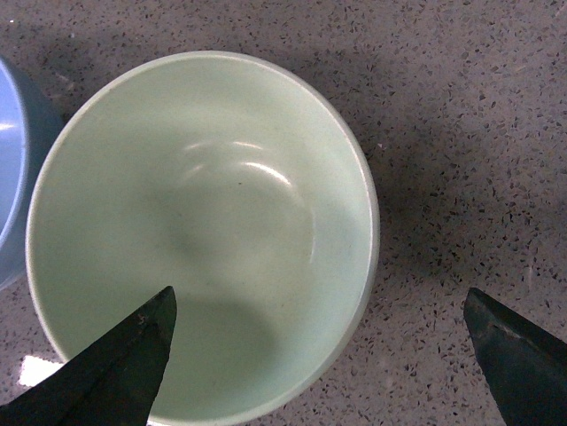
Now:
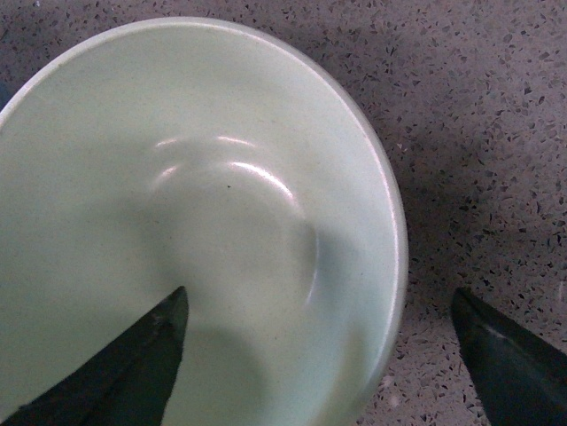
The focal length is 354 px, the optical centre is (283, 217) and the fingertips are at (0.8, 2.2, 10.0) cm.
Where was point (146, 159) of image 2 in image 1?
[171, 162]
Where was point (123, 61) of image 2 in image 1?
[157, 85]
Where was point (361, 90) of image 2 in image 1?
[347, 101]
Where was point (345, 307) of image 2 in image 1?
[336, 280]
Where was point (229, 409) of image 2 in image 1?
[246, 362]
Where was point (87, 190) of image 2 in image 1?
[123, 189]
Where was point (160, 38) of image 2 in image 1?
[187, 67]
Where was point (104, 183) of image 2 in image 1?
[137, 183]
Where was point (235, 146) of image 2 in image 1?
[245, 149]
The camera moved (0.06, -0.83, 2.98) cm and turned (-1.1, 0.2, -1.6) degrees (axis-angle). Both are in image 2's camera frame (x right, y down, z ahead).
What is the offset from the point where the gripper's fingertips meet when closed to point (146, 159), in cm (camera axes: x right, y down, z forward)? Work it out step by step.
Match in image 1: (171, 162)
Lens distortion: small
Without the rotation = (171, 162) rotated by (1.1, -0.2, 1.6) degrees = (171, 152)
Parallax in x = 171 - 146 = 25 px
Pixels from centre = 171 - 283 = -112 px
Depth = (focal length * move right - pixels from centre * move ahead) / parallax = (354 * 0.06 - (-112) * 2.98) / 25 = (21.24 - (-333.76)) / 25 = 355 / 25 = 14.2 cm
Right of the camera = (x - centre x) * depth / focal length = (146 - 283) * 14.2 / 354 = -5.5 cm
Down from the camera = (y - centre y) * depth / focal length = (159 - 217) * 14.2 / 354 = -2.3 cm
Offset = (right, down, depth) - fingertips = (-5.5, -2.3, 14.2) - (0.8, 2.2, 10.0) = (-6.3, -4.5, 4.2) cm
Between the fingers? no
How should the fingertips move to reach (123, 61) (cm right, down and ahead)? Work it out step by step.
Match in image 1: (157, 85)
Lens distortion: small
Without the rotation = (157, 85) rotated by (1.1, -0.2, 1.6) degrees = (159, 74)
Parallax in x = 159 - 123 = 36 px
Pixels from centre = 159 - 283 = -124 px
Depth = (focal length * move right - pixels from centre * move ahead) / parallax = (354 * 0.06 - (-124) * 2.98) / 36 = (21.24 - (-369.52)) / 36 = 390.76 / 36 = 10.9 cm
Right of the camera = (x - centre x) * depth / focal length = (123 - 283) * 10.9 / 354 = -4.9 cm
Down from the camera = (y - centre y) * depth / focal length = (61 - 217) * 10.9 / 354 = -4.8 cm
Offset = (right, down, depth) - fingertips = (-4.9, -4.8, 10.9) - (0.8, 2.2, 10.0) = (-5.7, -7.0, 0.9) cm
Between the fingers? no
